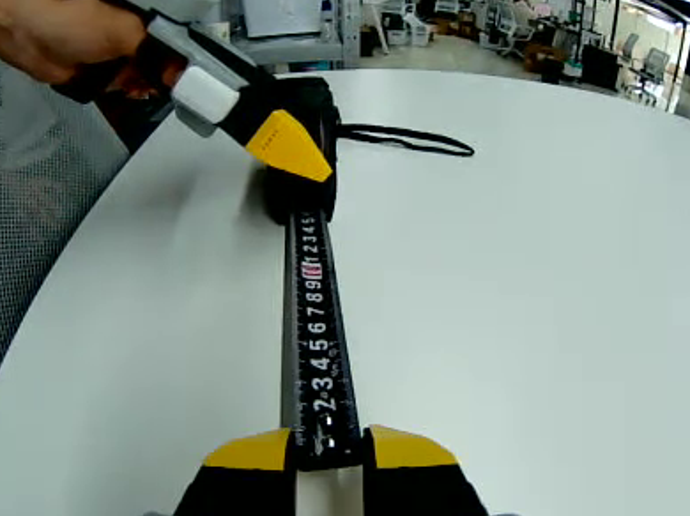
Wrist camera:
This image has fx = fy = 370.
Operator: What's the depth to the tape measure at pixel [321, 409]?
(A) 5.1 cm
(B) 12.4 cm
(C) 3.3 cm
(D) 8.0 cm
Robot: B
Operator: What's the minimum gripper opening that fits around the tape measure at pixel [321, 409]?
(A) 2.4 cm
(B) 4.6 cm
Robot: A
